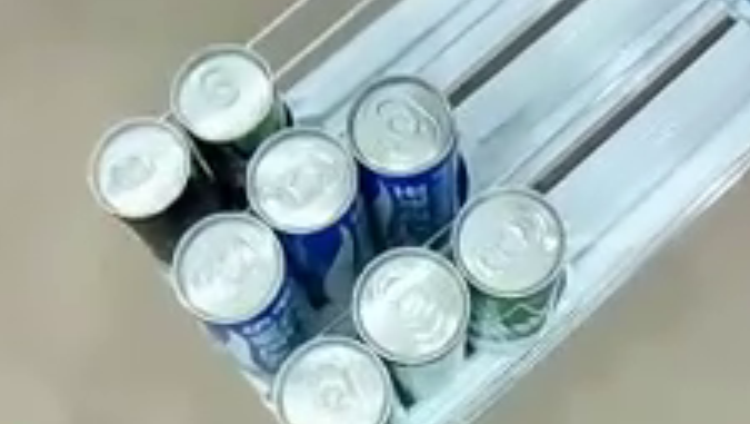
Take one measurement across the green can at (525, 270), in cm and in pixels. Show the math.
True size ≈ 4.6 cm
Endpoints: (461, 270), (565, 270)
Size in the image = 565 - 461 = 104 px
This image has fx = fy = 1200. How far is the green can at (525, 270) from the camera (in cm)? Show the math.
Depth = focal length * true size / size in the image = 1200 * 4.6 / 104 = 53.1 cm
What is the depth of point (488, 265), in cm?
52.8
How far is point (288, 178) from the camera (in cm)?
55.2
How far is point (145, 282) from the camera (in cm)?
69.1
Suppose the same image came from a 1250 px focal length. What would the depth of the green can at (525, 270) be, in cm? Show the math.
Depth = focal length * true size / size in the image = 1250 * 4.6 / 104 = 55.3 cm
